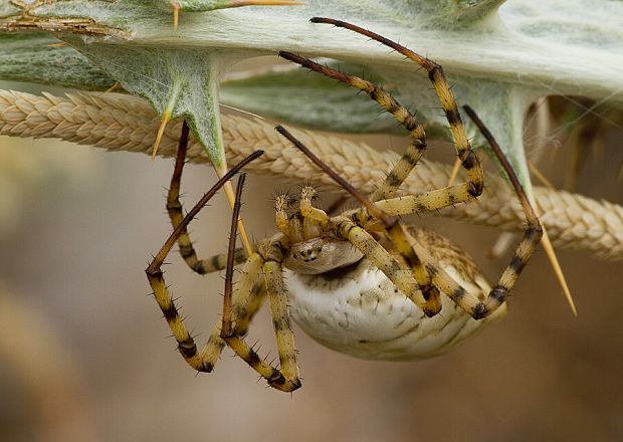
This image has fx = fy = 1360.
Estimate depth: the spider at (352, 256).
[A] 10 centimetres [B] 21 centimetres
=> [A]
